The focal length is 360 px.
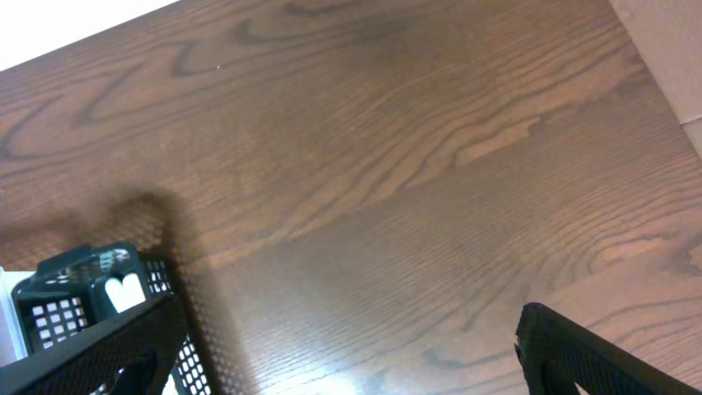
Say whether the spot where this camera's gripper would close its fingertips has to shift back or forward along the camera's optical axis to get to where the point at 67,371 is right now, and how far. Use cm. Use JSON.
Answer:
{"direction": "back", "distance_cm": 3.5}

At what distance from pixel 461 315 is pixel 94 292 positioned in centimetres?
43.0

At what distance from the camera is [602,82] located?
444 mm

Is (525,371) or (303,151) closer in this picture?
(525,371)

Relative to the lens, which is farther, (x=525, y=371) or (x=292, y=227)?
(x=292, y=227)

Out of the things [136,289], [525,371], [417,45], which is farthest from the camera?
[417,45]

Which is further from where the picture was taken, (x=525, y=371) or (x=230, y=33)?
(x=230, y=33)

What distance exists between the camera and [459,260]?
1.379ft

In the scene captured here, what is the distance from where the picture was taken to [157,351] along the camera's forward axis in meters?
0.085

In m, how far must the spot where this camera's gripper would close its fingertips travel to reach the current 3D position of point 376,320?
0.340

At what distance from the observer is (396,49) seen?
45.6 cm

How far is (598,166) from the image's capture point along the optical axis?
0.431 metres

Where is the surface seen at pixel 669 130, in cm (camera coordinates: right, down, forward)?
(39.6, -8.1, 43.4)

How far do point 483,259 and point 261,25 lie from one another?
0.407 meters

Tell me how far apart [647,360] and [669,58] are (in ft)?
1.210

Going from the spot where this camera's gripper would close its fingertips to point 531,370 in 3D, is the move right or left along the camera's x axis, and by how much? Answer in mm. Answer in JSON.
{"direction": "right", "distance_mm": 47}

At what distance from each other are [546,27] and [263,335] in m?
0.521

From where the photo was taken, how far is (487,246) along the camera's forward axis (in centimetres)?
42.2

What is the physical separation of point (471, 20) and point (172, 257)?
1.574 feet

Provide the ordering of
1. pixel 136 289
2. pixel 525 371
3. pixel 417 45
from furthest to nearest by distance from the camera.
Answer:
pixel 417 45
pixel 136 289
pixel 525 371

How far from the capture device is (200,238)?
1.413 ft

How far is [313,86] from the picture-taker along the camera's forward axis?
0.452 meters

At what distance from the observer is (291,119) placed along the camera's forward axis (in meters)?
0.447

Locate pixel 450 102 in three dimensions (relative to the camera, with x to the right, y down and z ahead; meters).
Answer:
(0.128, -0.117, 0.445)

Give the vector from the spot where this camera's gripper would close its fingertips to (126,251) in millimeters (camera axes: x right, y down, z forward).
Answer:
(-216, 20, 251)

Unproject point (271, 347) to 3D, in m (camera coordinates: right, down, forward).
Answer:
(-0.089, 0.176, 0.413)

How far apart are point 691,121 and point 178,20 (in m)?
0.664
